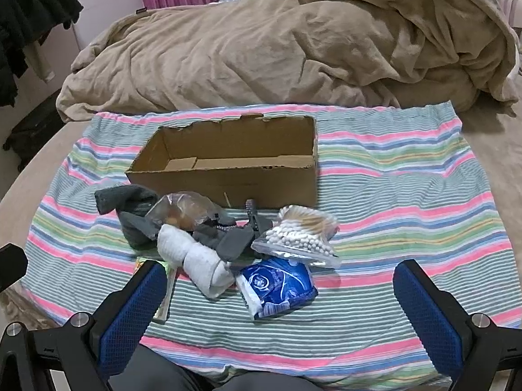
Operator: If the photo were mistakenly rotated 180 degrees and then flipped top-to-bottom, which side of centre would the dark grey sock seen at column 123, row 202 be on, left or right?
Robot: right
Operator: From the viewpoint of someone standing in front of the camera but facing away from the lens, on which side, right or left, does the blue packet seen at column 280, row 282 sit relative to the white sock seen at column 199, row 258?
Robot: right
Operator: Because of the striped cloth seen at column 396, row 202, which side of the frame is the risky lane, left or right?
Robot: right
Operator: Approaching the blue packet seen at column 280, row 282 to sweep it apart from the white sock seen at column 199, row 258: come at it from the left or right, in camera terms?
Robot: left
